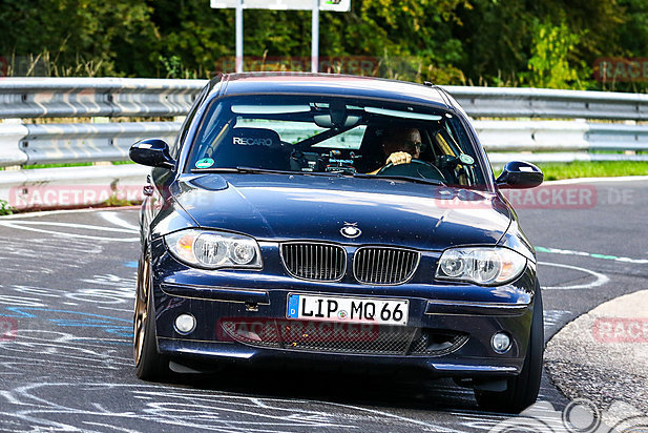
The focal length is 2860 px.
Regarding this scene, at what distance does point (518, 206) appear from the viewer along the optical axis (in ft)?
104

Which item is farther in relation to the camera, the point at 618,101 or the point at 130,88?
the point at 618,101

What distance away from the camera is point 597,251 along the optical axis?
82.5 ft

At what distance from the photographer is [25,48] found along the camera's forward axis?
6056cm

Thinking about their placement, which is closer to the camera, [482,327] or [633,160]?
[482,327]

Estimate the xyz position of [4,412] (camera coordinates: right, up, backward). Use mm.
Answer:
(-1232, -756, -11012)

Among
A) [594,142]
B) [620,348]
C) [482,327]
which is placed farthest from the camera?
[594,142]

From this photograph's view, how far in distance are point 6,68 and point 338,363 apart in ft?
152

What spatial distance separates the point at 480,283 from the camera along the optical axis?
40.4ft

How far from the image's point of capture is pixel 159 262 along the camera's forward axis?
12288 millimetres

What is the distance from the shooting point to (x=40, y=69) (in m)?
43.3

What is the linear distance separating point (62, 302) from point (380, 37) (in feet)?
183

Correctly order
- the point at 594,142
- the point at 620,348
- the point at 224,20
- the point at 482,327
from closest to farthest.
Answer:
the point at 482,327, the point at 620,348, the point at 594,142, the point at 224,20

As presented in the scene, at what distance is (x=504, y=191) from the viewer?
120 feet

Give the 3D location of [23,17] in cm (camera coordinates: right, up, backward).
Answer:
(-642, 425, -6103)

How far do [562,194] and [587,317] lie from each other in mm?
16025

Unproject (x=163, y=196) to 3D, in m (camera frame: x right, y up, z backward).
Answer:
(-0.77, 0.10, -13.71)

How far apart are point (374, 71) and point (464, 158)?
1594 inches

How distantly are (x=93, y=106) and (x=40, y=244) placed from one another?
22.5 ft

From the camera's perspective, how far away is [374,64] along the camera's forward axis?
6342 centimetres

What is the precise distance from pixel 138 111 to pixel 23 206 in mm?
3793

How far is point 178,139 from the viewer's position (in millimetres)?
15555

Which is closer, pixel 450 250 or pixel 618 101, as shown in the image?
pixel 450 250
